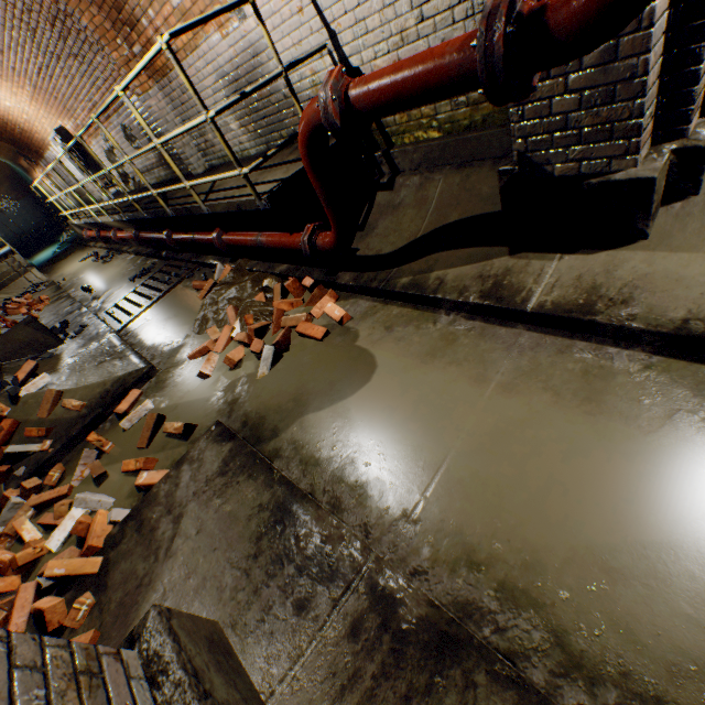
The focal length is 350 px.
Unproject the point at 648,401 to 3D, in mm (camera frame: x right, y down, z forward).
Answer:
(1418, 235, 1690)

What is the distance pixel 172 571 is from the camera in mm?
1877

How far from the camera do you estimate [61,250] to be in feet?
51.5

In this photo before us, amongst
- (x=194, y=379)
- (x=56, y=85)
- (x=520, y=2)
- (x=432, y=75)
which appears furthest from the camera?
(x=56, y=85)

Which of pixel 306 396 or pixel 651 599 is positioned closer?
pixel 651 599

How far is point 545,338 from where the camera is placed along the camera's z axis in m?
2.17

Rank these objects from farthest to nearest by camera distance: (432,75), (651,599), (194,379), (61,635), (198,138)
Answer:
(198,138), (194,379), (61,635), (432,75), (651,599)

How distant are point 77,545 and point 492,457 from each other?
299 centimetres

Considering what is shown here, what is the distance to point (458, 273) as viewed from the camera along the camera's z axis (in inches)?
107

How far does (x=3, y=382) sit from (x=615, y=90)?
6.24m

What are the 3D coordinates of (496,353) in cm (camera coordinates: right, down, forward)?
(92, 0, 225)

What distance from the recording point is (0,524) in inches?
122

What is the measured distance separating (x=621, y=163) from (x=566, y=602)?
2.25 meters

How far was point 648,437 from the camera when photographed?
1.59 metres

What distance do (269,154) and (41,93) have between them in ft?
30.2

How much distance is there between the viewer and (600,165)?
208 cm

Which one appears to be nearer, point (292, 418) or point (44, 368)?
point (292, 418)

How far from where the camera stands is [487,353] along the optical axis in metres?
2.28

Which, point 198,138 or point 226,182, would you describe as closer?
point 226,182

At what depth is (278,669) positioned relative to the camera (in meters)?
1.41

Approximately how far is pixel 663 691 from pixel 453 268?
7.97ft

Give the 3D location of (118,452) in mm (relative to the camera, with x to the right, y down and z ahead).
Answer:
(-2128, 906, 3205)

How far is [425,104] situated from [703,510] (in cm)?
216
